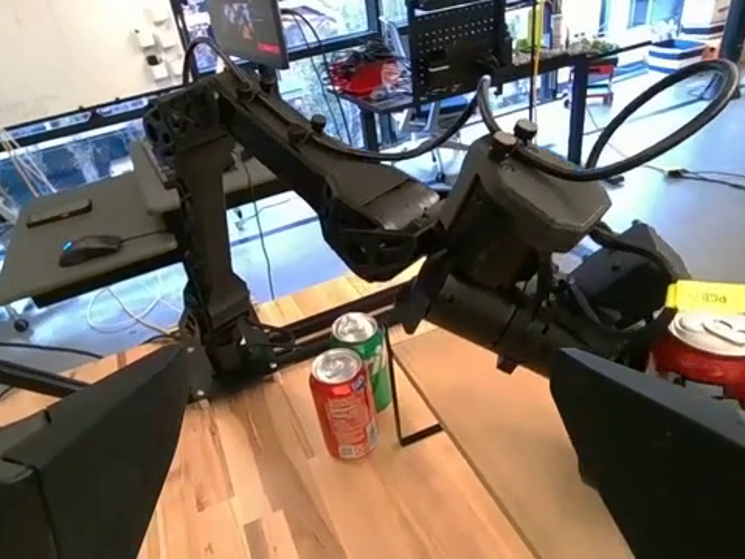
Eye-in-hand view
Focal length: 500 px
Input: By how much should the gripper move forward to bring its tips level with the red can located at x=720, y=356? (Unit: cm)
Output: About 14.4 cm.
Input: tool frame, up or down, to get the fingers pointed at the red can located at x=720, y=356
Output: Down.
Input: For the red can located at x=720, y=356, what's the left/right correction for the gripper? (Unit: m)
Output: 0.198 m right.
